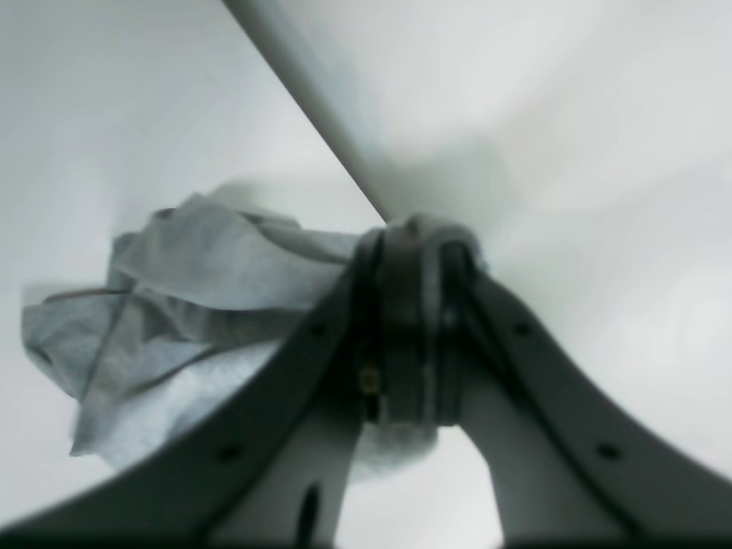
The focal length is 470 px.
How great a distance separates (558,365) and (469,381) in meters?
0.025

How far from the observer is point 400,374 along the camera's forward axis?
0.095 metres

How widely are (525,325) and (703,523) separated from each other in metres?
0.043

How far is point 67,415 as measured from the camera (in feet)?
1.461

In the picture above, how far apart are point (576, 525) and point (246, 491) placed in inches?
1.58

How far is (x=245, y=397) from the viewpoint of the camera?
0.232 ft

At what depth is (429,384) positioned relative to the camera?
0.319 ft

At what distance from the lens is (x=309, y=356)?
80 mm

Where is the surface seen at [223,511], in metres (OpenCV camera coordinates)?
(-0.015, 0.025, 0.051)

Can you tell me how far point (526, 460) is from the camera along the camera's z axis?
0.068 m

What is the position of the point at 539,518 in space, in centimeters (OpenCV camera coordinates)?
(2.6, 3.7, 6.6)

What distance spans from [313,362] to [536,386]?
3.6cm

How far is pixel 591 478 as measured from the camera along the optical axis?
0.166 ft

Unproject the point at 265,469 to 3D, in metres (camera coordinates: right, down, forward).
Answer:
(-0.012, 0.024, 0.057)

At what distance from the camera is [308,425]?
0.069 meters

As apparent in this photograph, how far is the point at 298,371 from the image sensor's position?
76 mm

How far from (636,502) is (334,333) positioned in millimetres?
54
